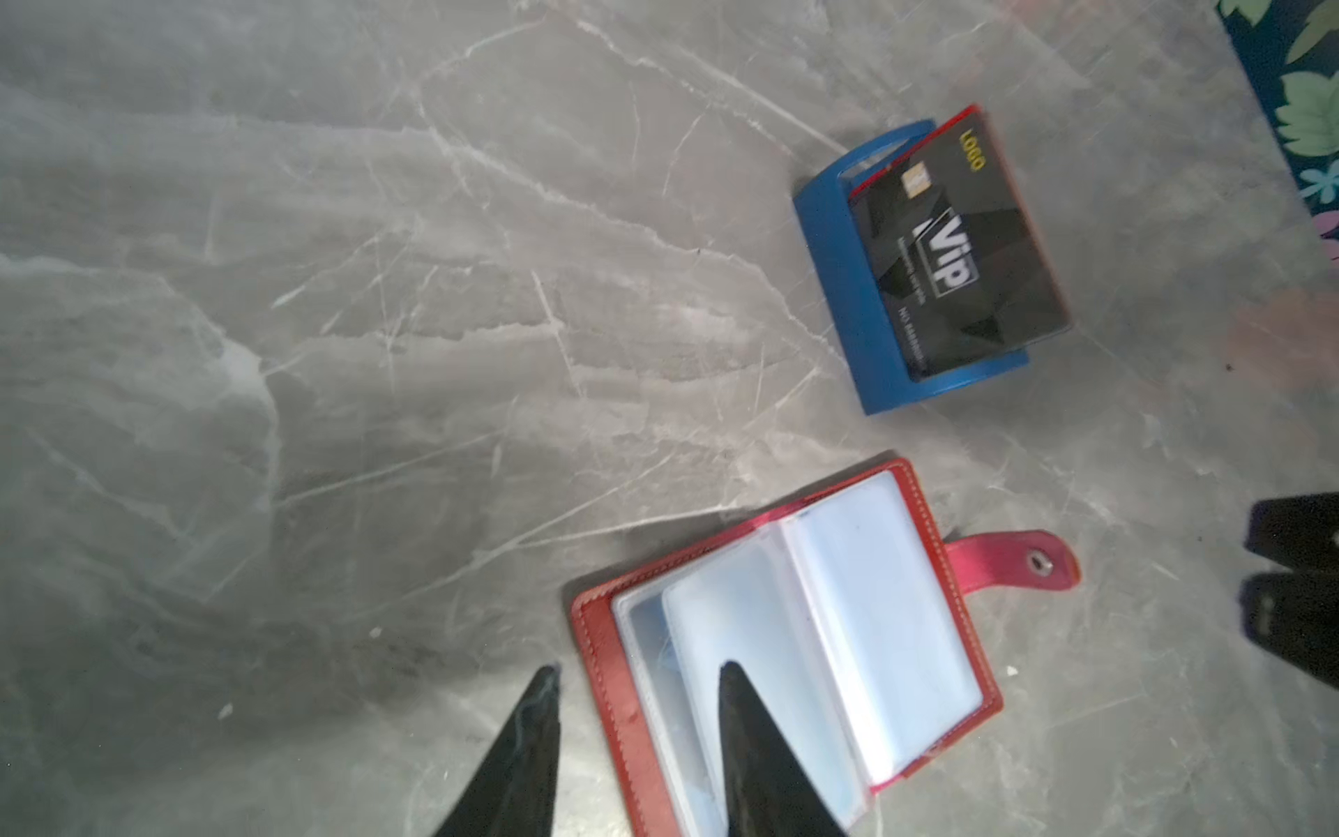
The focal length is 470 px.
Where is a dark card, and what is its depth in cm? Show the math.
Pixel: (969, 291)
Opposite edges: (908, 153), (993, 355)
Apparent size = √((993 - 908)² + (355 - 153)²) = 219 px
Physical size ≈ 8.7 cm
Distance from the camera = focal length × physical size / apparent size = 470 × 8.7 / 219 = 18.7 cm
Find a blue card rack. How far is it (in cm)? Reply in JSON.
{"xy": [886, 388], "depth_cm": 20.5}
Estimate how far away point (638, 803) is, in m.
0.151
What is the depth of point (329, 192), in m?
0.168
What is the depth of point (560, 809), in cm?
14.6
